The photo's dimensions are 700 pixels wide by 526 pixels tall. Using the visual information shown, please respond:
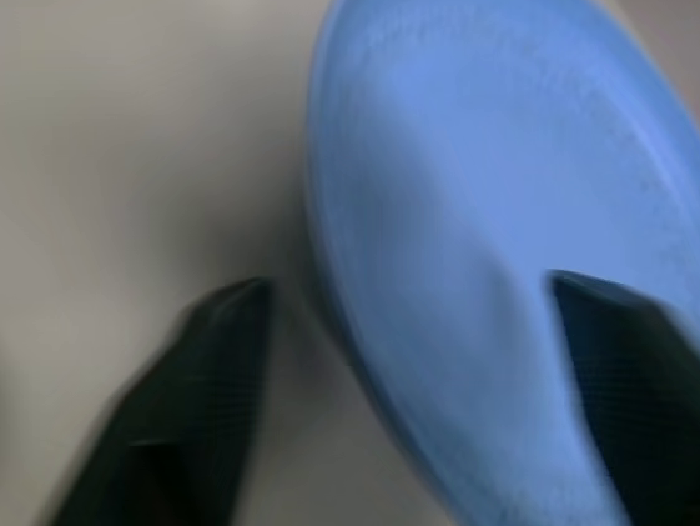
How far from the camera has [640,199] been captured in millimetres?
198

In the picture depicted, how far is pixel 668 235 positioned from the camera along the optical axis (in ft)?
0.65

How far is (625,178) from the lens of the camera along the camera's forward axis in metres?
0.20

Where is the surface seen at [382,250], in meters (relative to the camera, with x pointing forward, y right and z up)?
(0.120, 0.008, 0.003)

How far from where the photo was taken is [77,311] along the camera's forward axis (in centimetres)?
9.4

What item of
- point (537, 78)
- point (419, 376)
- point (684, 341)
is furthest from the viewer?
point (537, 78)

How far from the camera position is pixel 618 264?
0.19 m

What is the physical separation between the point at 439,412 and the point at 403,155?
7.0cm

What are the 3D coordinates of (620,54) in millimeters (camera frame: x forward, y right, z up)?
(186, 104, 80)

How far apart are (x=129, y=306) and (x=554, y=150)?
15.9cm

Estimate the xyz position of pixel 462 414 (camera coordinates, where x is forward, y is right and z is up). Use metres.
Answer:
(0.113, 0.026, -0.035)

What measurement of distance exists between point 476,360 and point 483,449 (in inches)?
0.83

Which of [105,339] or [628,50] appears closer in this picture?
[105,339]

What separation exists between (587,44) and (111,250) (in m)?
0.18

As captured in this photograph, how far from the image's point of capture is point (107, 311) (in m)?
0.10

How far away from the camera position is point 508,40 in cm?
17.6

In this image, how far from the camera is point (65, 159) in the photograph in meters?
0.10

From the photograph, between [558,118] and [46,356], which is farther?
[558,118]

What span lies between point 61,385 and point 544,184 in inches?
6.41

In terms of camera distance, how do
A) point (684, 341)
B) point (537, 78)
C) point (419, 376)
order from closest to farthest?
1. point (684, 341)
2. point (419, 376)
3. point (537, 78)

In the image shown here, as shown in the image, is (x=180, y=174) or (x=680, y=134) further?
(x=680, y=134)

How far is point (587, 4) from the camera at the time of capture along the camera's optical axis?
18.4 cm
